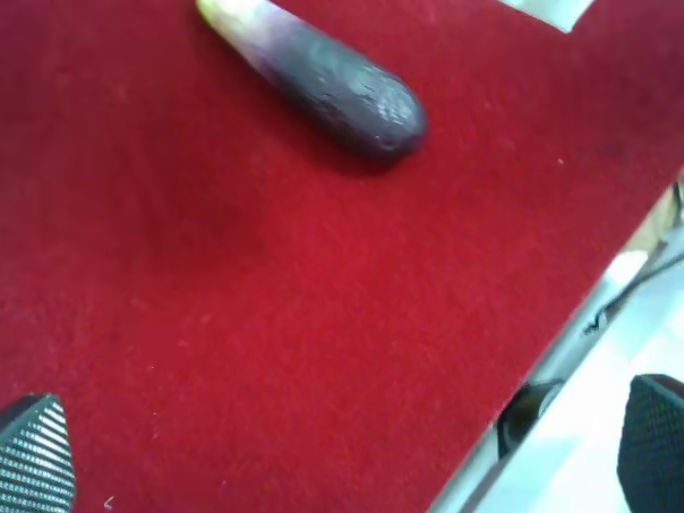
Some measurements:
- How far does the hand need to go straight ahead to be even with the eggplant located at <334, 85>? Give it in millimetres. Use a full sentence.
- The along-axis distance from the fingertips to the eggplant located at <334, 85> works out to 269 mm.
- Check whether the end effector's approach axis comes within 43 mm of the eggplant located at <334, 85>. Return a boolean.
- true
